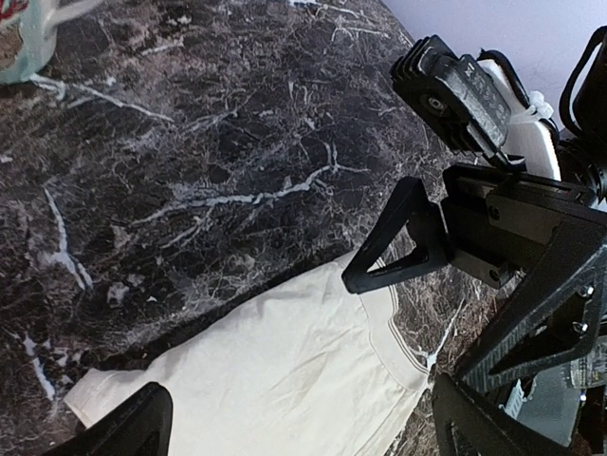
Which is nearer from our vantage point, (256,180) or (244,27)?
(256,180)

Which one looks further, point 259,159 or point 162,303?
point 259,159

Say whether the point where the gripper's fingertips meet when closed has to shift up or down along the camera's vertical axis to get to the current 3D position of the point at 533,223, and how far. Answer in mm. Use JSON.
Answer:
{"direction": "up", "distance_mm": 57}

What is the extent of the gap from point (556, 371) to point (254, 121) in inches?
29.43

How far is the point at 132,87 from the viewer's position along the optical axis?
0.216 meters

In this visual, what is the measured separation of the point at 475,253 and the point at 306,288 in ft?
0.386

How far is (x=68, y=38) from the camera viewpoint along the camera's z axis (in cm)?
19.4

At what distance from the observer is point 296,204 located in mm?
264

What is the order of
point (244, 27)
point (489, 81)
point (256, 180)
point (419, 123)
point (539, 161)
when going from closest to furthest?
point (489, 81) < point (539, 161) < point (256, 180) < point (244, 27) < point (419, 123)

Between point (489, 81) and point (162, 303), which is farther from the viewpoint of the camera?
point (162, 303)

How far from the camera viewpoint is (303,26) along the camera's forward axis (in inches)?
13.75

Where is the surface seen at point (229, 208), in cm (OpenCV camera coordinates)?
(-4.8, -1.5, 23.2)

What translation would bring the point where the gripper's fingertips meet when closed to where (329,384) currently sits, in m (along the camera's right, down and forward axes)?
(0.023, 0.062, 0.132)

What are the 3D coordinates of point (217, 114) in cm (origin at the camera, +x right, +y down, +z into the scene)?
(-6.4, -9.4, 25.0)

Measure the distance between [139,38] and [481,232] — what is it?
1.002 ft

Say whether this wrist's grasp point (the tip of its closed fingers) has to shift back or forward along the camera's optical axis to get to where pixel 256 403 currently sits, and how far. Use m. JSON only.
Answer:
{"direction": "forward", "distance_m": 0.100}

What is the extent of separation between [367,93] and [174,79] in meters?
0.234

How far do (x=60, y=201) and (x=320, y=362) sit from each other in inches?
8.26

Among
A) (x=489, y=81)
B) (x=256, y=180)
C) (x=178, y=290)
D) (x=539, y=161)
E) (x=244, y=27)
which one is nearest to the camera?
(x=489, y=81)

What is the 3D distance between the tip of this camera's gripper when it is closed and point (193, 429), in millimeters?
118

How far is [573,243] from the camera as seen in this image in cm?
9.1

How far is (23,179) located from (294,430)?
252mm

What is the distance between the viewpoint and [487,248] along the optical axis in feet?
0.566

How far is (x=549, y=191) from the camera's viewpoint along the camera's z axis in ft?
0.393

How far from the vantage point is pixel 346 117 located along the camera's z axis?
331 millimetres

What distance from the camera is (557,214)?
0.347 feet

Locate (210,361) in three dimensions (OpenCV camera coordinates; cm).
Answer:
(-5.2, 8.1, 18.3)
